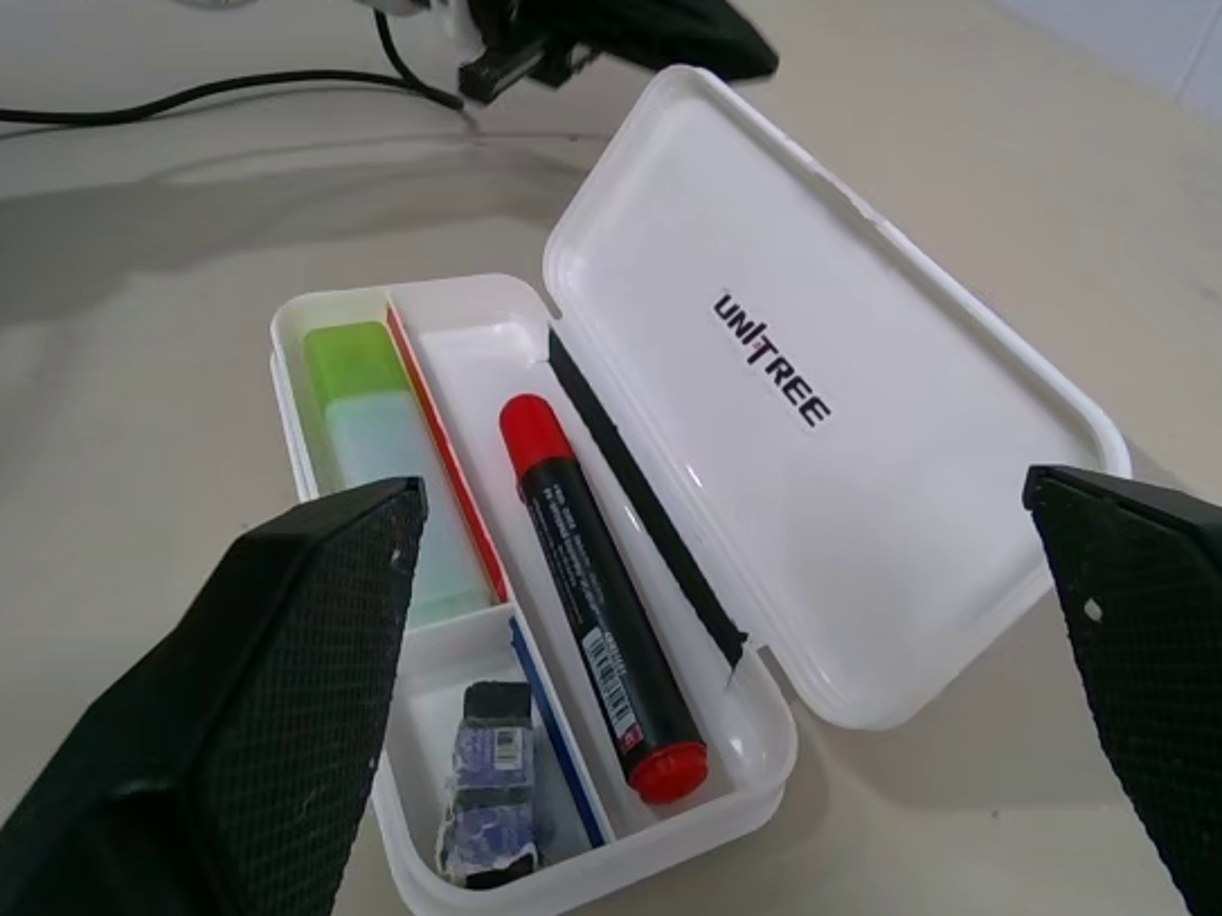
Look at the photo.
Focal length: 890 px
A person stands in front of the camera, facing it. Which of their hands, right or left, is nearer to the green marker @ (367, 435)?
Answer: right
Suppose a detector swapped the horizontal pixel positions of the green marker @ (367, 435) and the thin black pen @ (642, 507), with x growing rightward. Would the x-value it gives the thin black pen @ (642, 507) be too small or too large?
Answer: too small
